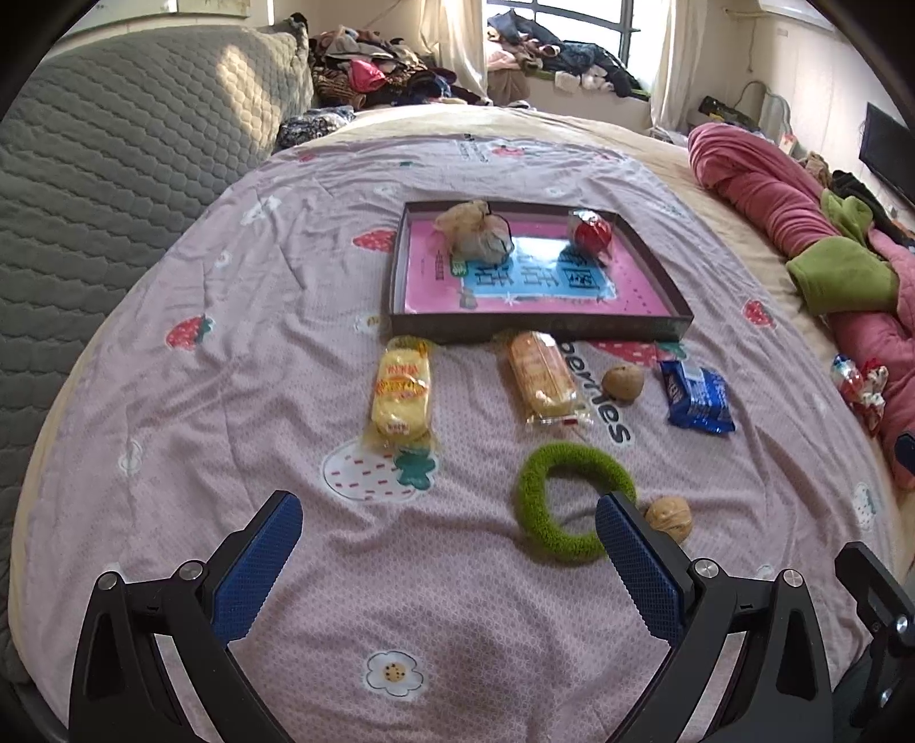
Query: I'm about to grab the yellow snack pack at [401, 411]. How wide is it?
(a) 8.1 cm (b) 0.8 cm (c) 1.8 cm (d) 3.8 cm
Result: d
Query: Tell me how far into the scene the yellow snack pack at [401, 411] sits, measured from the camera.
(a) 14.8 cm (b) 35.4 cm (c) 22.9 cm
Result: c
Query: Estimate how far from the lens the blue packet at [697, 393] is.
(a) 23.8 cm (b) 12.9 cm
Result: a
